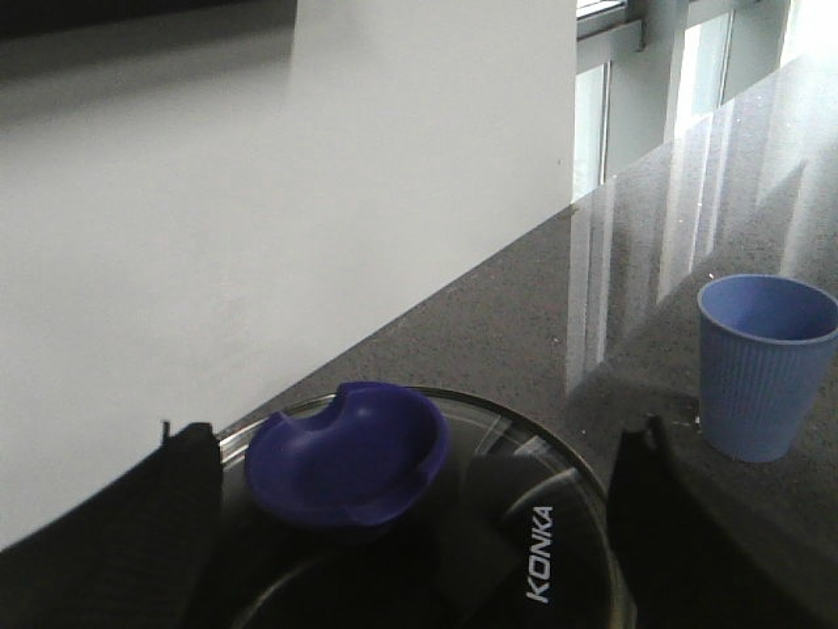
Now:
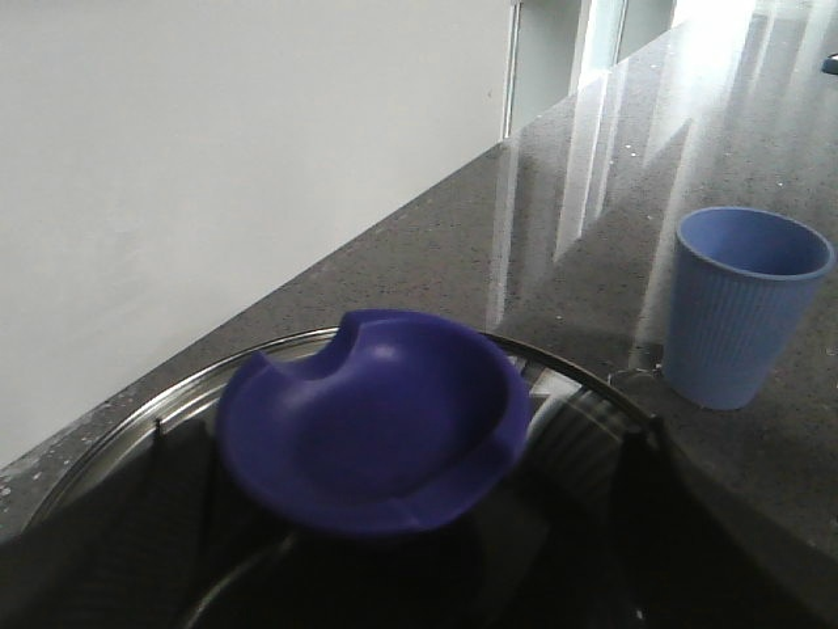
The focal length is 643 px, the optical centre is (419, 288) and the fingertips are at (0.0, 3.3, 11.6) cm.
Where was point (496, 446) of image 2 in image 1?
[419, 474]
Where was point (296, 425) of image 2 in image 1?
[297, 460]
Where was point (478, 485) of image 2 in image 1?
[406, 500]
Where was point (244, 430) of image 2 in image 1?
[262, 464]
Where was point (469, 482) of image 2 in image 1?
[400, 498]
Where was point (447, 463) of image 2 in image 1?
[391, 486]
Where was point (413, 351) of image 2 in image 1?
[383, 412]
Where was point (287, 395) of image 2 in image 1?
[294, 441]
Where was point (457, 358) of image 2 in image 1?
[411, 418]
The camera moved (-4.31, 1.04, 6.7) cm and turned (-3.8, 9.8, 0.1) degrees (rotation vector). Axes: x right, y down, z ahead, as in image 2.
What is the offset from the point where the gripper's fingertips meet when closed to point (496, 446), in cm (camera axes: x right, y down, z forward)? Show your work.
In image 1: (419, 474)
Lens distortion: small
With the camera's turn undone = (419, 474) rotated by (3.8, -9.8, -0.1) degrees = (309, 431)
Disparity in x = 309 − 496 = -187 px
Pixels from centre = 309 − 419 = -110 px
Depth = (focal length × move right − pixels from centre × move ahead) / disparity = (643 × (-4.31) − (-110) × 6.7) / (-187) = (-2771.33 − (-737)) / (-187) = -2034.33 / (-187) = 10.9 cm
Right of the camera = (x − centre x) × depth / focal length = (496 − 419) × 10.9 / 643 = 1.3 cm
Down from the camera = (y − centre y) × depth / focal length = (446 − 288) × 10.9 / 643 = 2.7 cm
From the fingertips = (right, down, depth) − fingertips = (1.3, 2.7, 10.9) − (0.0, 3.3, 11.6) = (1.3, -0.6, -0.7) cm
Between the fingers? yes
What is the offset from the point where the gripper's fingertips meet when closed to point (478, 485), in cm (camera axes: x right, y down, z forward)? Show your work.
In image 1: (406, 500)
Lens distortion: small
With the camera's turn undone = (406, 500) rotated by (3.8, -9.8, -0.1) degrees = (296, 457)
Disparity in x = 296 − 478 = -182 px
Pixels from centre = 296 − 419 = -123 px
Depth = (focal length × move right − pixels from centre × move ahead) / disparity = (643 × (-4.31) − (-123) × 6.7) / (-182) = (-2771.33 − (-824.1)) / (-182) = -1947.23 / (-182) = 10.7 cm
Right of the camera = (x − centre x) × depth / focal length = (478 − 419) × 10.7 / 643 = 1.0 cm
Down from the camera = (y − centre y) × depth / focal length = (485 − 288) × 10.7 / 643 = 3.3 cm
From the fingertips = (right, down, depth) − fingertips = (1.0, 3.3, 10.7) − (0.0, 3.3, 11.6) = (1.0, 0.0, -0.9) cm
Between the fingers? yes
